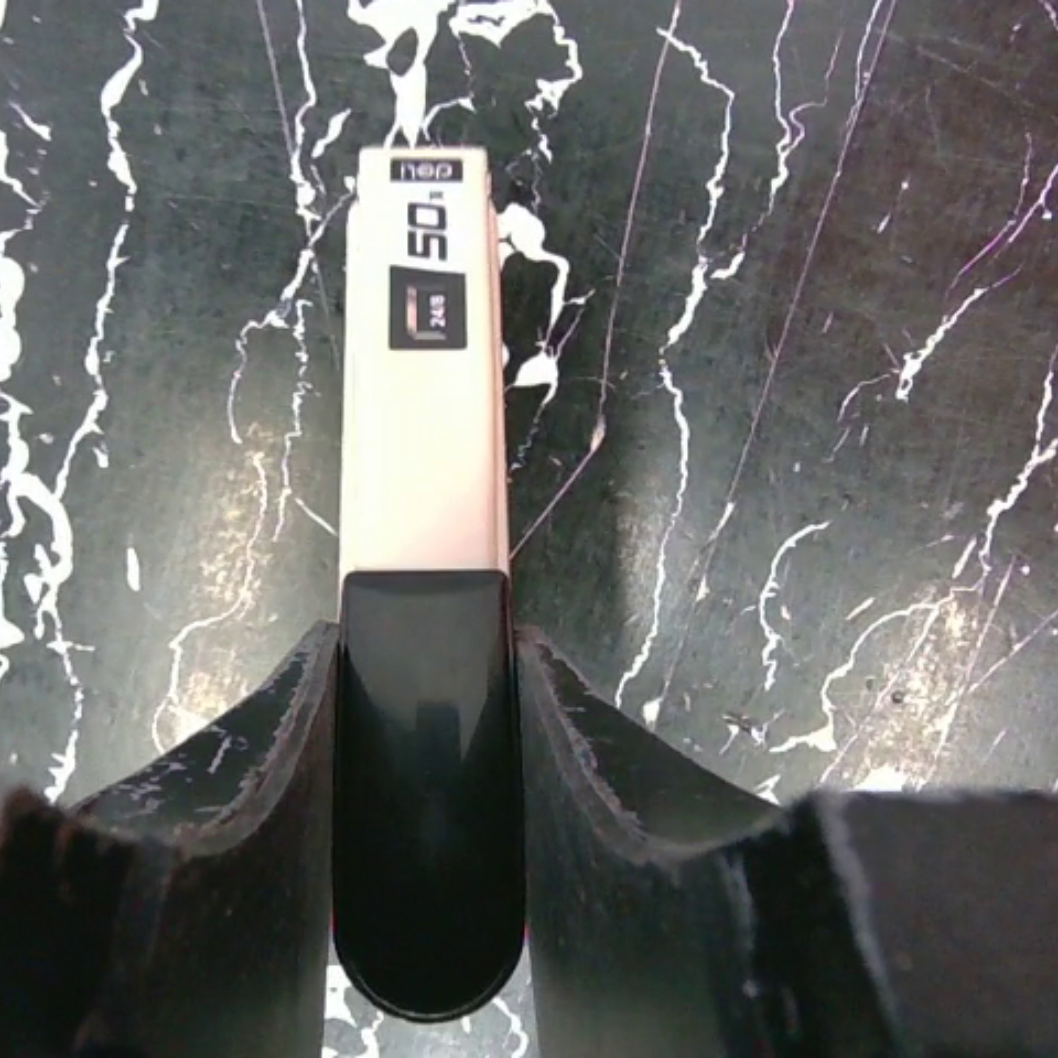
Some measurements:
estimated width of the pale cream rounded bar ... 2.6 centimeters.
